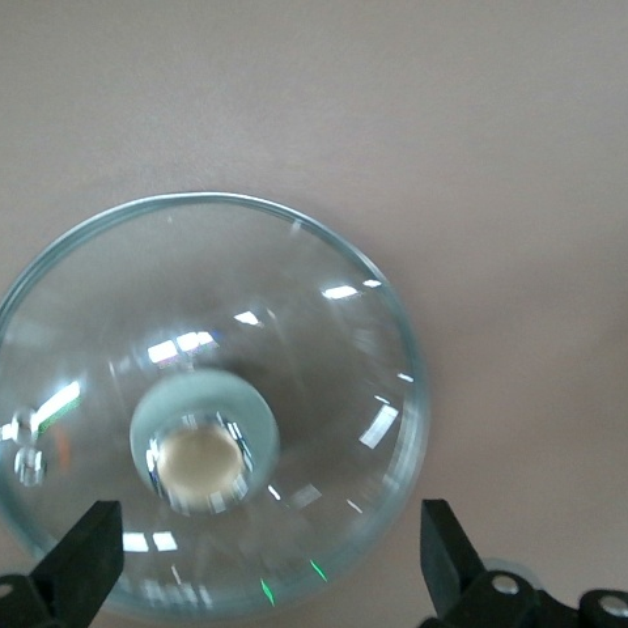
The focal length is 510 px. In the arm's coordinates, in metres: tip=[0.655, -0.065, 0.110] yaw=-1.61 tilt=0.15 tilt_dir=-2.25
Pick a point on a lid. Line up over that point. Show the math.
Lid: pixel (314, 327)
Where the gripper would land: (260, 402)
Error right in the picture ≈ 0.032 m
Error up in the picture ≈ 0.037 m
Picture right, in the arm's axes = (cos(yaw), sin(yaw)) = (cos(-1.61), sin(-1.61)) = (-0.039, -0.999)
Picture up, in the arm's axes = (-sin(yaw), cos(yaw)) = (0.999, -0.039)
Move = error right * picture right + error up * picture up = 0.032 * (-0.039, -0.999) + 0.037 * (0.999, -0.039) = (0.036, -0.033) m
New position = tip + move = (0.655, -0.065) + (0.036, -0.033) = (0.691, -0.098) m
Distance to move = sqrt(0.036^2 + (-0.033)^2) = 0.049 m
Lined up before moving (within 0.02 m)? 0.049 >= 0.02, so no
